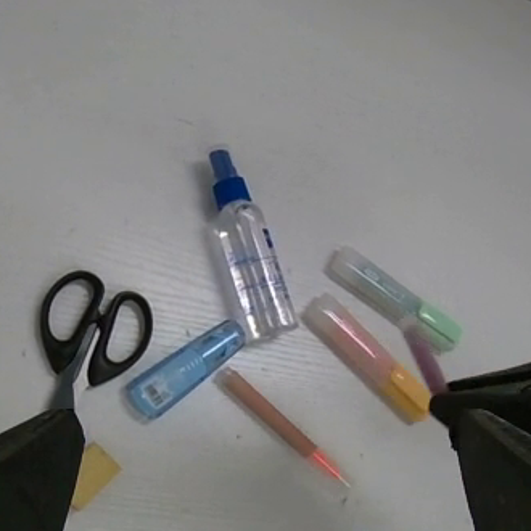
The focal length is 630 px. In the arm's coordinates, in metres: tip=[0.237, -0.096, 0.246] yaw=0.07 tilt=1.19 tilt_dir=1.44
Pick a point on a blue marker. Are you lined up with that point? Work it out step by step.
Blue marker: at (153, 393)
Where the gripper would land if lowered straight down: (96, 475)
Error right in the picture ≈ 0.028 m
Error up in the picture ≈ 0.047 m
Picture right, in the arm's axes = (cos(yaw), sin(yaw)) = (cos(0.07), sin(0.07)) = (0.998, 0.070)
Picture up, in the arm's axes = (-sin(yaw), cos(yaw)) = (-0.070, 0.998)
Move = error right × picture right + error up × picture up = 0.028 × (0.998, 0.070) + 0.047 × (-0.070, 0.998) = (0.025, 0.049) m
Goal = tip + move = (0.237, -0.096) + (0.025, 0.049) = (0.262, -0.047) m
Distance to move = √(0.025² + 0.049²) = 0.055 m
Lined up (within 0.02 m)? 0.055 ≥ 0.02, so no
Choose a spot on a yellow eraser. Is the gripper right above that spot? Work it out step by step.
Yellow eraser: at (100, 469)
Where the gripper would land if lowered straight down: (96, 475)
Error right in the picture ≈ 0.002 m
Error up in the picture ≈ 0.004 m
Picture right, in the arm's axes = (cos(yaw), sin(yaw)) = (cos(0.07), sin(0.07)) = (0.998, 0.070)
Picture up, in the arm's axes = (-sin(yaw), cos(yaw)) = (-0.070, 0.998)
Move = error right × picture right + error up × picture up = 0.002 × (0.998, 0.070) + 0.004 × (-0.070, 0.998) = (0.002, 0.004) m
Goal = tip + move = (0.237, -0.096) + (0.002, 0.004) = (0.239, -0.092) m
Distance to move = √(0.002² + 0.004²) = 0.004 m
Lined up (within 0.02 m)? 0.004 < 0.02, so yes
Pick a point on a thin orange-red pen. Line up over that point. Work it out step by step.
Thin orange-red pen: at (229, 377)
Where the gripper would land if lowered straight down: (96, 475)
Error right in the picture ≈ 0.078 m
Error up in the picture ≈ 0.063 m
Picture right, in the arm's axes = (cos(yaw), sin(yaw)) = (cos(0.07), sin(0.07)) = (0.998, 0.070)
Picture up, in the arm's axes = (-sin(yaw), cos(yaw)) = (-0.070, 0.998)
Move = error right × picture right + error up × picture up = 0.078 × (0.998, 0.070) + 0.063 × (-0.070, 0.998) = (0.073, 0.068) m
Goal = tip + move = (0.237, -0.096) + (0.073, 0.068) = (0.310, -0.028) m
Distance to move = √(0.073² + 0.068²) = 0.100 m
Lined up before the move (within 0.02 m)? 0.100 ≥ 0.02, so no
